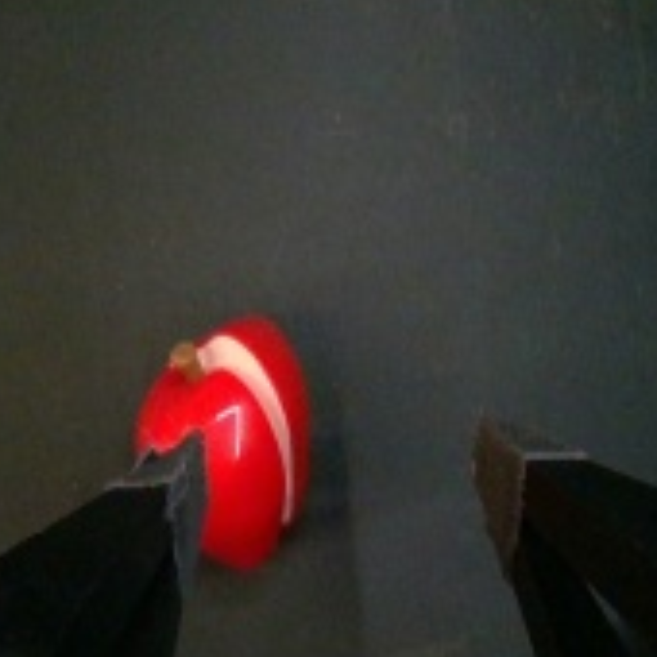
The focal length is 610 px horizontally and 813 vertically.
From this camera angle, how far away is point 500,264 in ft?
0.789

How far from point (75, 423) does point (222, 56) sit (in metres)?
0.120

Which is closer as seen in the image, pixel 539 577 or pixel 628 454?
pixel 539 577

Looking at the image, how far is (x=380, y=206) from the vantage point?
23.9cm

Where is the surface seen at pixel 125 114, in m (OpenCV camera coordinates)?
(-0.078, -0.062, 0.235)

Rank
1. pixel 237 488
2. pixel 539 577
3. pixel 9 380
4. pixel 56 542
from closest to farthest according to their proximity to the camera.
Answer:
pixel 56 542 < pixel 539 577 < pixel 237 488 < pixel 9 380

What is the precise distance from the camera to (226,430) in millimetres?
185

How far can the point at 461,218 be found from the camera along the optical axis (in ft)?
0.791

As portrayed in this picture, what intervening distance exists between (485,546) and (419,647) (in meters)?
0.038

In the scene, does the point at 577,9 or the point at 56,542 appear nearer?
the point at 56,542

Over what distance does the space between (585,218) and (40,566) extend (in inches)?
8.79

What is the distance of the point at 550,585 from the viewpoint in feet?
0.385

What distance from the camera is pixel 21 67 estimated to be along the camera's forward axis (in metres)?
0.234

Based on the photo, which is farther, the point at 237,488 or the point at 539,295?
the point at 539,295

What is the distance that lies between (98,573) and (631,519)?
0.262 ft

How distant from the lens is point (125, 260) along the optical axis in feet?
0.751

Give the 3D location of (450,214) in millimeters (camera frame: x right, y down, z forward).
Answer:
(47, -33, 241)

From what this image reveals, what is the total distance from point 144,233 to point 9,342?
59mm

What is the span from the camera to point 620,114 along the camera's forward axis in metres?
0.253

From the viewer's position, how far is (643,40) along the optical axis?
0.844 ft

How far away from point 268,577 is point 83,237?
11.9 cm

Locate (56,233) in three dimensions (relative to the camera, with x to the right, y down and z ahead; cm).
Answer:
(-10.3, -2.7, 22.8)

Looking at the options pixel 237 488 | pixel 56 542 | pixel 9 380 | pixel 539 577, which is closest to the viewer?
pixel 56 542
